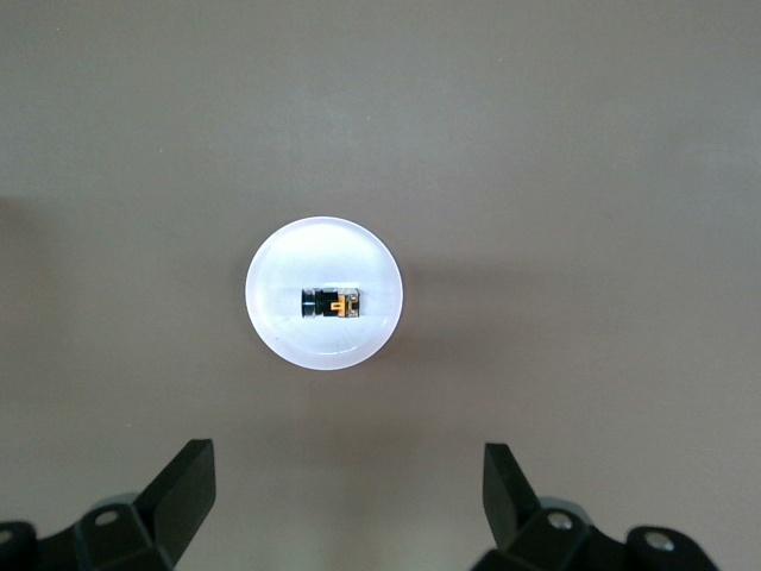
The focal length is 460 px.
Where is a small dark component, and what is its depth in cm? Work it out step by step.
Pixel: (318, 302)
Opposite edges: (302, 302), (358, 302)
Span in pixels = 358 − 302 = 56 px
Real span ≈ 6.4 cm
Distance = focal length × real span ÷ span in pixels = 460 × 6.4 ÷ 56 = 52.6 cm
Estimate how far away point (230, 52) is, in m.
0.508
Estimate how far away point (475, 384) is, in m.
0.588
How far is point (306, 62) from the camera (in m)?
0.512
